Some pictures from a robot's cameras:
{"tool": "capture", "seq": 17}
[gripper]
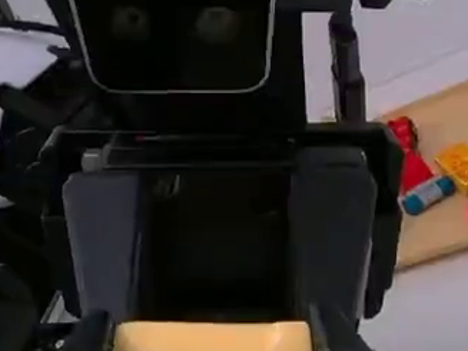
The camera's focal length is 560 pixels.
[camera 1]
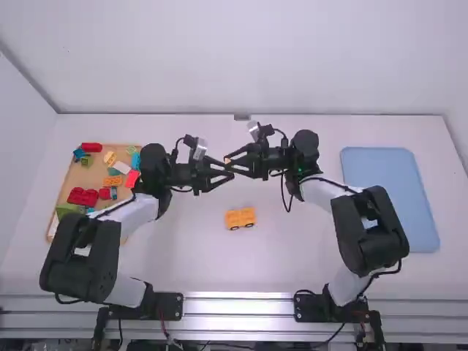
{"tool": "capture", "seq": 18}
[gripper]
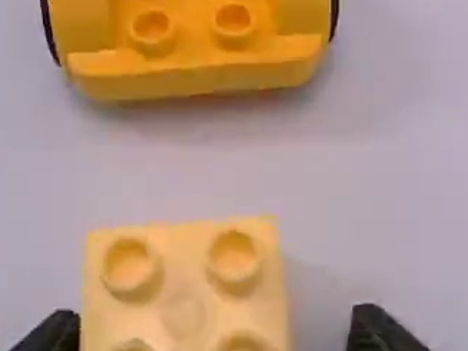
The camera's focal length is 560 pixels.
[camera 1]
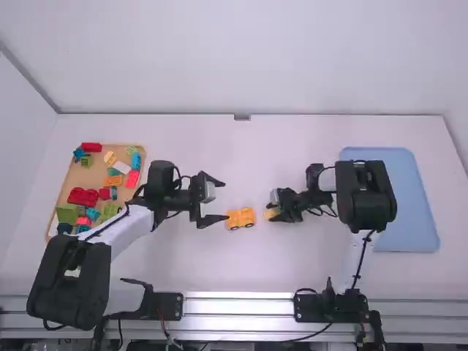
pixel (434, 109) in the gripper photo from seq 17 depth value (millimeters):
676
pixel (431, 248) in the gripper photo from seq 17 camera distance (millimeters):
486
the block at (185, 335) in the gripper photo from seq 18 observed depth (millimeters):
82
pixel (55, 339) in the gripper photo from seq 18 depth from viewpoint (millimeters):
82
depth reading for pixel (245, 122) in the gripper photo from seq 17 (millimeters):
168
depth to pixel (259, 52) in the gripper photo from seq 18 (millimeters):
109
